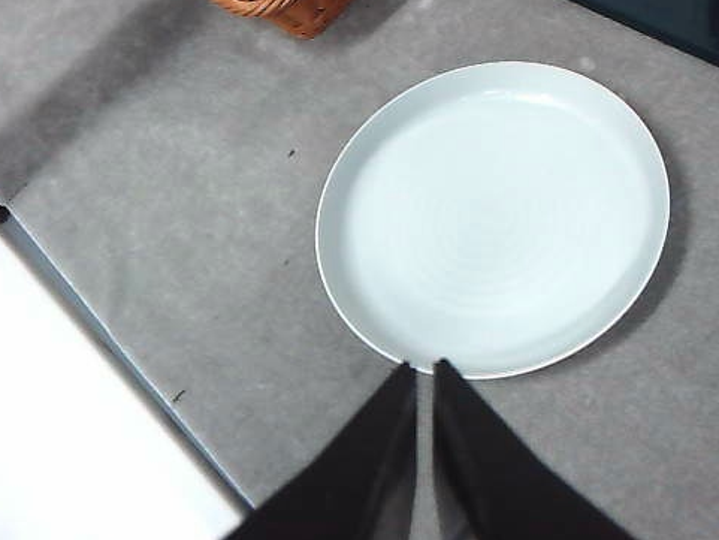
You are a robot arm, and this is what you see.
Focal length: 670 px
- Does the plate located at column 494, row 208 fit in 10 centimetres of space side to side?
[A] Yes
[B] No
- B
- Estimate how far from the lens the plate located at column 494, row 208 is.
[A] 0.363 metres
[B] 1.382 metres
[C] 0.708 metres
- A
